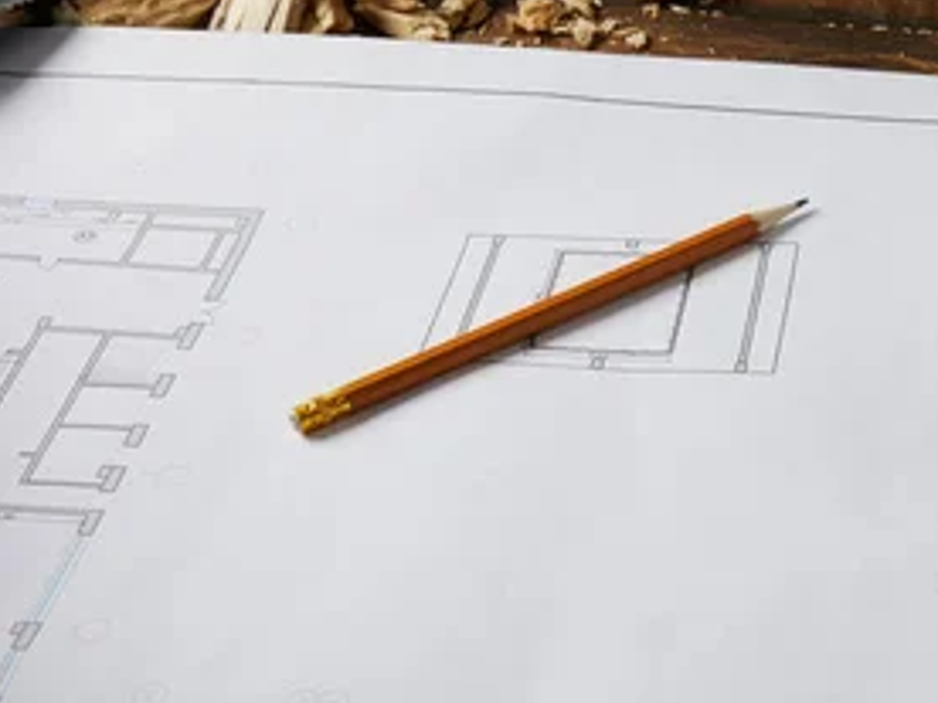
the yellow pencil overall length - 0.167 m
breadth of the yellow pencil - 0.007 m
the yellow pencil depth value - 0.872 m
